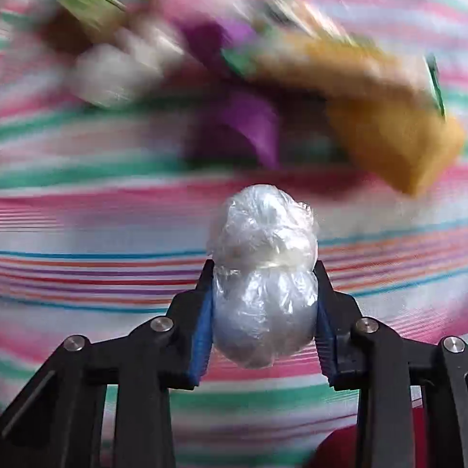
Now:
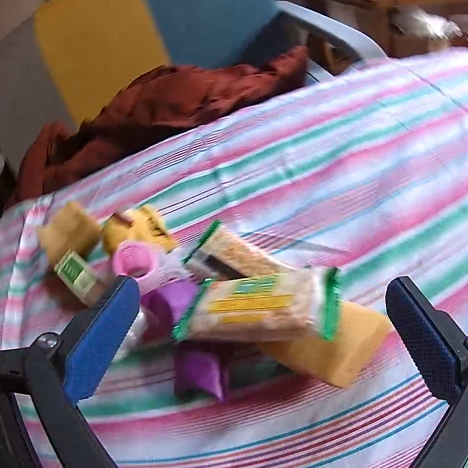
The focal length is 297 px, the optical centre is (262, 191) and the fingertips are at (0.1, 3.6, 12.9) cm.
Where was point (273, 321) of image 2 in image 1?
[378, 73]
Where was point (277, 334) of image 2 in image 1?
[378, 91]
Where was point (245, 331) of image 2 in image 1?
[335, 80]
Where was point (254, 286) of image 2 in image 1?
[344, 40]
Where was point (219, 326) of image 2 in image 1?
[302, 65]
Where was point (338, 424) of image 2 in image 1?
[382, 246]
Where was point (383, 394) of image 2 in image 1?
[433, 229]
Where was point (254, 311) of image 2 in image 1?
[354, 55]
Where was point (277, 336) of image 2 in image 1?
[376, 94]
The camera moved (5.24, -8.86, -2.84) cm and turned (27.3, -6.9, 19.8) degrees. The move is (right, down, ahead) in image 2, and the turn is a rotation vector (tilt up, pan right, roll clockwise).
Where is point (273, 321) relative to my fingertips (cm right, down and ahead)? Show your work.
In image 1: (378, 73)
Lens distortion: too large to triangulate
Depth by eye ≈ 16.1 cm
Right of the camera ≈ 0.6 cm
Down from the camera ≈ 7.5 cm
From the fingertips = (right, down, depth) - fingertips = (0.6, 7.5, 16.1) - (0.1, 3.6, 12.9) = (0.5, 3.9, 3.2) cm
Between the fingers? no
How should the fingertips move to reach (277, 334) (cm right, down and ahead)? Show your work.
In image 1: (378, 91)
Lens distortion: too large to triangulate
Depth by eye ≈ 15.8 cm
Right of the camera ≈ 0.9 cm
Down from the camera ≈ 8.3 cm
From the fingertips = (right, down, depth) - fingertips = (0.9, 8.3, 15.8) - (0.1, 3.6, 12.9) = (0.8, 4.7, 2.9) cm
Between the fingers? no
